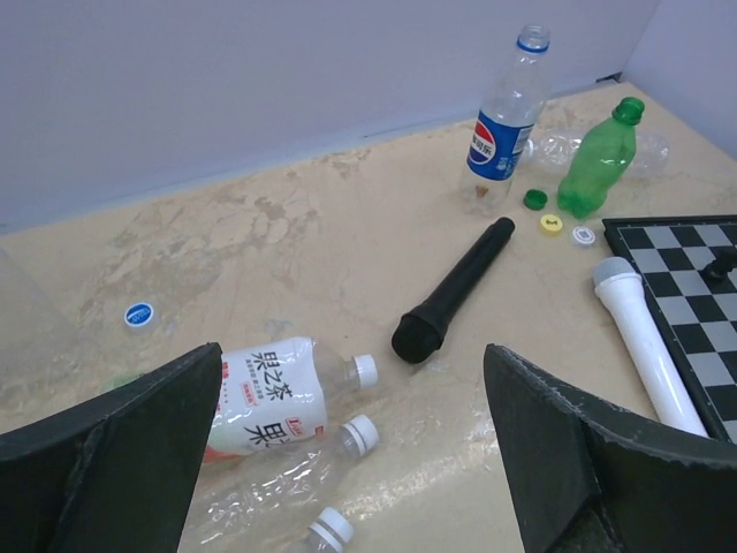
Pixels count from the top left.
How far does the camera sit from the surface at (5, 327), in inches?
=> The surface at (5, 327) sits about 18.2 inches away.
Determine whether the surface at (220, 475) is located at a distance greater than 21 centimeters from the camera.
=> yes
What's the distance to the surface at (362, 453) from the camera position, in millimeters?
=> Maybe 385 millimeters.
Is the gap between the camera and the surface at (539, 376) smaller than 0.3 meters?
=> yes
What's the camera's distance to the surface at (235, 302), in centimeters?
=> Somewhere near 49.6 centimeters.
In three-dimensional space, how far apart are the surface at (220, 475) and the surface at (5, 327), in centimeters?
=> Roughly 29.2 centimeters in a straight line.
